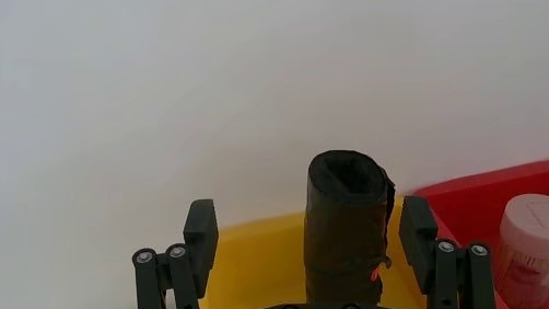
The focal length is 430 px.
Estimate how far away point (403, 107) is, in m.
0.317
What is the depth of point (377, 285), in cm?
28.1
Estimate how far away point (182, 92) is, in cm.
26.7
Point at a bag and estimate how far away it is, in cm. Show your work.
Location: (348, 229)
Edges: (304, 225), (388, 230)
Span in the image = sqrt((388 - 304)^2 + (230 - 225)^2) = 84 px
Real span ≈ 4.8 cm
Depth = focal length * real span / span in the image = 430 * 4.8 / 84 = 24.6 cm
